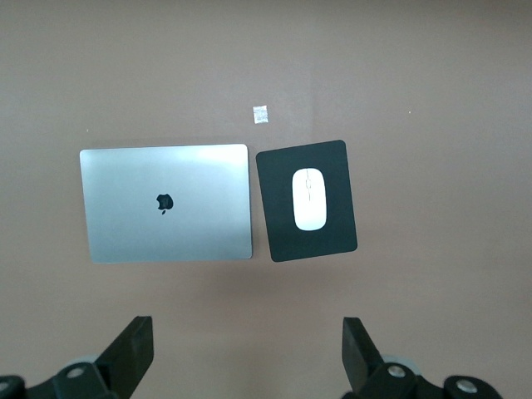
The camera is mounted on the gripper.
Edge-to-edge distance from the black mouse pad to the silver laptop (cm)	1.7
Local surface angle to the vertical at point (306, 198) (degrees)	90
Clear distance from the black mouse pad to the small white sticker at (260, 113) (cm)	4.8
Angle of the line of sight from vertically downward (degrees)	7
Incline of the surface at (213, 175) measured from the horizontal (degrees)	1
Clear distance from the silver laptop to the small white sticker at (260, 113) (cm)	4.5
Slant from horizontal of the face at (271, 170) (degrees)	0
